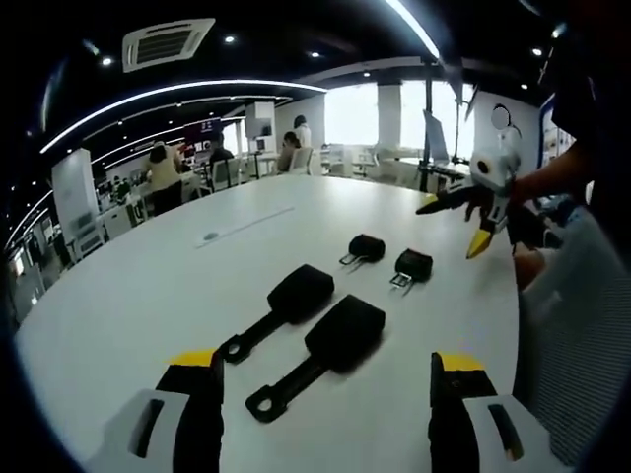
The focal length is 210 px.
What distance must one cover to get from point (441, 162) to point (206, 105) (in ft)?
19.702

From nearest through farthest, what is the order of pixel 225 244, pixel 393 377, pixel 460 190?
pixel 393 377 → pixel 460 190 → pixel 225 244

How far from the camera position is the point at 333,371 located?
175mm

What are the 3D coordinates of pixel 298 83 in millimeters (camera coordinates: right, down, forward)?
(-620, -4110, 3830)

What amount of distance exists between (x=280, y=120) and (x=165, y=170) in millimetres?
4884

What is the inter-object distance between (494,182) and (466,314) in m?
0.197

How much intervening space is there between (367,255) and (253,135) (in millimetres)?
5801

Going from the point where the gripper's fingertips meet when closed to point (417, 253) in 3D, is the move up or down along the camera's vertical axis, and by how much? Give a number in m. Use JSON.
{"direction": "up", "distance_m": 0.055}

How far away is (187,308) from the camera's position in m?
0.243

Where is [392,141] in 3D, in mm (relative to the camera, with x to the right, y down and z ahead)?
(1466, -2327, 3787)

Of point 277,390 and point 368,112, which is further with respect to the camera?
point 368,112

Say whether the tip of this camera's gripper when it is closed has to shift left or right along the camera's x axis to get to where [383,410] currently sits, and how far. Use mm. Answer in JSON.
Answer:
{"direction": "right", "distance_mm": 48}

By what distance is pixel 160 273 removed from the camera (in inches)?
12.31

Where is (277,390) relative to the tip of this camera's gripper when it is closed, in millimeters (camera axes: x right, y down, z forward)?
(-45, 66, 37)

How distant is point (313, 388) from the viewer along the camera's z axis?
0.160 metres

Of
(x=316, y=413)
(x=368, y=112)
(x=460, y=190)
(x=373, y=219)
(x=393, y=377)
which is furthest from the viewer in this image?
(x=368, y=112)

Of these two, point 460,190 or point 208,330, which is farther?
point 460,190

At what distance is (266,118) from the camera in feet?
15.619

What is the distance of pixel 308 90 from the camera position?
4196 mm

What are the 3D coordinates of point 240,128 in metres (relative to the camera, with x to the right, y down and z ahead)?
(-2.376, -3.493, 4.822)

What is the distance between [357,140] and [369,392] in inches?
193.96

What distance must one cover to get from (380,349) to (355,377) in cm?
4.2

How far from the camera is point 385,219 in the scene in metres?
0.482

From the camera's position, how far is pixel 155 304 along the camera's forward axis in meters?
0.241

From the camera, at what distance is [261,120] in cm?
470.7

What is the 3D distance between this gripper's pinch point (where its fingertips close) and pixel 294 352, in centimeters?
9.8

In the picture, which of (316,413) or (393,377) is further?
(393,377)
